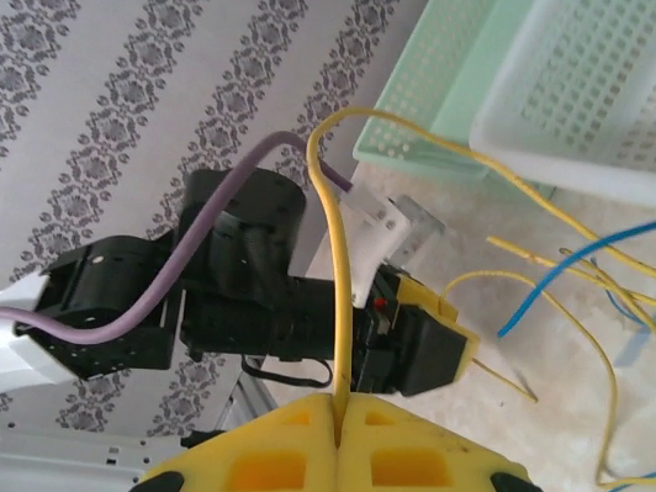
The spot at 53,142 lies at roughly 65.4 cm from the camera.
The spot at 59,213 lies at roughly 67.3 cm from the camera.
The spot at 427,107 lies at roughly 60.6 cm from the camera.
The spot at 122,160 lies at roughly 69.1 cm from the camera.
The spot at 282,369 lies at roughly 70.2 cm from the camera.
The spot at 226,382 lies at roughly 81.5 cm from the camera.
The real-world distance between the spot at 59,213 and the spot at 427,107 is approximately 51.8 cm.
